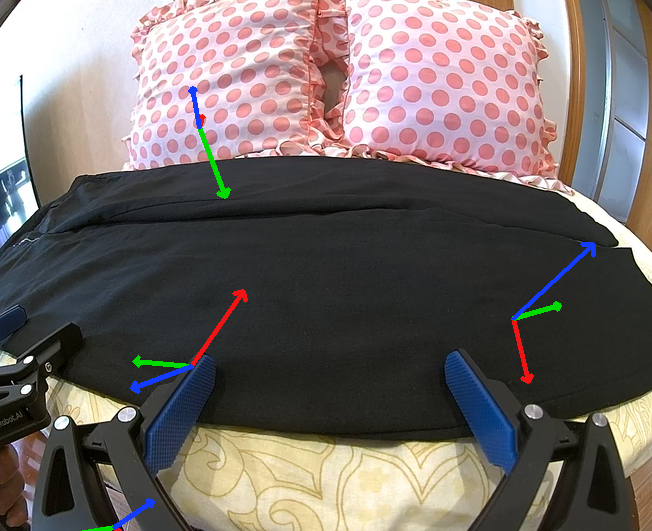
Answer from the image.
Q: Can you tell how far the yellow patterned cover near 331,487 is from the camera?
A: Approx. 7.0 centimetres.
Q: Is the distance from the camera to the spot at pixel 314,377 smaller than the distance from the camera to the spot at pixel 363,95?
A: Yes.
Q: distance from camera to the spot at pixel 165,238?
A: Approx. 21.1 centimetres.
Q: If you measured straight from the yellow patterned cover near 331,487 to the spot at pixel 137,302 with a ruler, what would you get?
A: Approx. 15.0 centimetres.
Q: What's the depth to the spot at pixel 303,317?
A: Approx. 13.4 centimetres.
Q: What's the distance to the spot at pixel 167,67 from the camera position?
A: Approx. 39.0 centimetres.
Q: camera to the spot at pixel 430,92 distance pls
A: Approx. 35.0 centimetres.
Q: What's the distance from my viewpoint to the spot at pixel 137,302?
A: Approx. 14.4 centimetres.
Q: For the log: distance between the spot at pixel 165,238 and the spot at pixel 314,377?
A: Approx. 18.4 centimetres.
